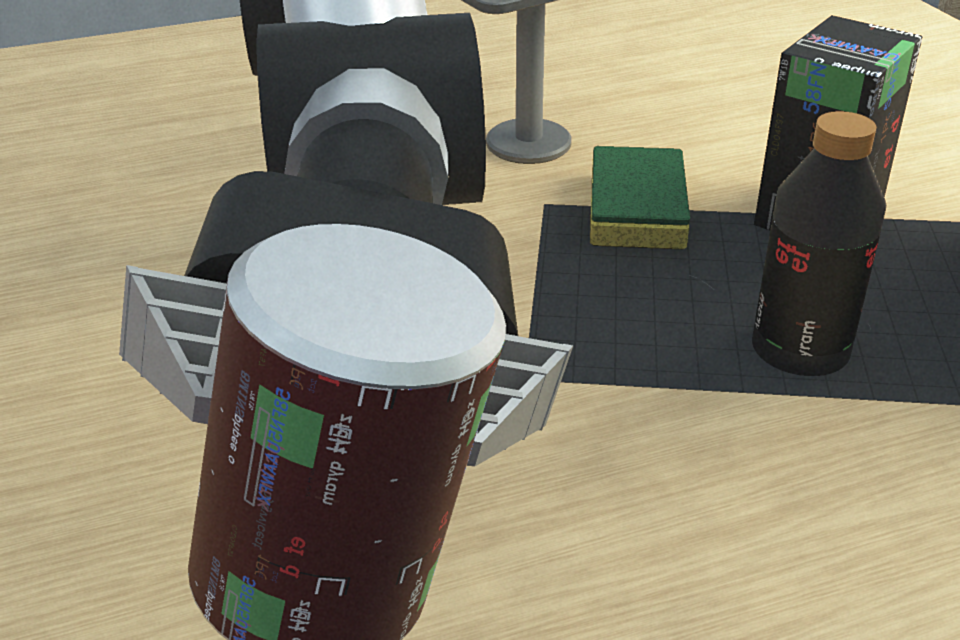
<question>Which one is more distant from the lens: the spot at (198, 225) or the bottle at pixel (821, 251)?</question>
<answer>The spot at (198, 225).</answer>
<question>Report the point-to-point distance between the can at pixel (338, 433) and the sponge at pixel (639, 198). A rough figure will do.</question>
<answer>52 cm.</answer>
<question>Need the farther of the sponge at pixel (639, 198) and the can at pixel (338, 433) from the camera.</question>
<answer>The sponge.</answer>
<question>Compute the norm of the vector from the spot at (342, 4) to the bottle at pixel (821, 251). A rough figure will do.</question>
<answer>28 cm.</answer>
<question>Find which of the spot at (342, 4) and the spot at (213, 519) lies farther from the camera.</question>
<answer>The spot at (342, 4).</answer>
<question>Which has more distance from the camera: the spot at (234, 36) or the spot at (304, 151)?</question>
<answer>The spot at (234, 36).</answer>
<question>which of the spot at (623, 232) and the spot at (835, 326) does the camera see from farther away</question>
<answer>The spot at (623, 232).</answer>
